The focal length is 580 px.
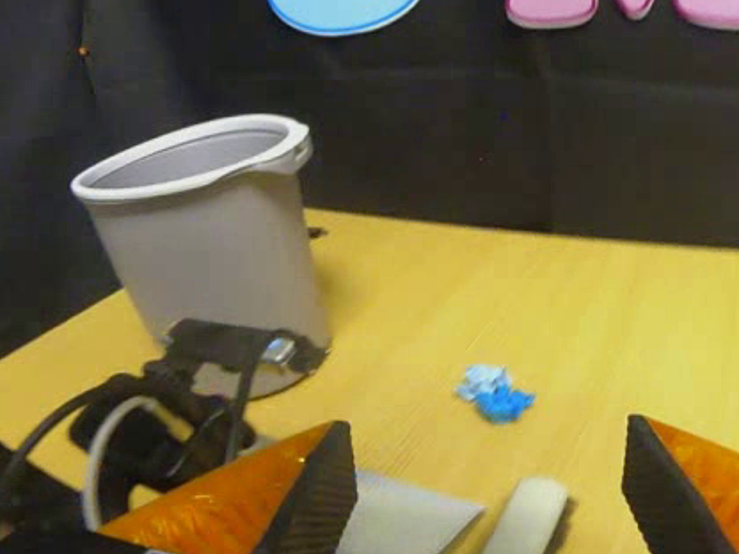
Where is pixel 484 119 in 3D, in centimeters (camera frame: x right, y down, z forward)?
(14.2, -22.3, 67.7)

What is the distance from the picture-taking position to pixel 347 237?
2.744ft

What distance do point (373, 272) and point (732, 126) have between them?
1.584ft

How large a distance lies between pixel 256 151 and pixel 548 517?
0.46m

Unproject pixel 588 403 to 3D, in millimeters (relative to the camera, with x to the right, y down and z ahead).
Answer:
(183, 130, 454)

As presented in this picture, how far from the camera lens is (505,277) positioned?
66.0cm

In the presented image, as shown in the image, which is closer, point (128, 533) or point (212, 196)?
point (128, 533)

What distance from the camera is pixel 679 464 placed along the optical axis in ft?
0.36

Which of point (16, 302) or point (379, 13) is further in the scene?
point (16, 302)

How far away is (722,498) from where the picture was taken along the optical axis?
9.4 cm

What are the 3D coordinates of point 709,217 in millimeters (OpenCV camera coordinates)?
(408, -71, 593)

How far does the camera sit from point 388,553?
355mm

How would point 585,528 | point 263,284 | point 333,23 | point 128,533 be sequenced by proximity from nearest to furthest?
point 128,533
point 585,528
point 263,284
point 333,23

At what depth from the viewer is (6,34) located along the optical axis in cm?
78.2

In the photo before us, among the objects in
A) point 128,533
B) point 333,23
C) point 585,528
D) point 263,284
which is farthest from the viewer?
point 333,23

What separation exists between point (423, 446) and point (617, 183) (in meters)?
0.43

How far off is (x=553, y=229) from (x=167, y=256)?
491 millimetres

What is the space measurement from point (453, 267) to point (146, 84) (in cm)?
70.1

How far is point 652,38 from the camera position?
0.51 meters

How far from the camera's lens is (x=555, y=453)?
0.41 m

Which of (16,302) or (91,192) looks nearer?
(91,192)

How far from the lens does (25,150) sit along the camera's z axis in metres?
0.90

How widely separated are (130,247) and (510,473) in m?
0.37
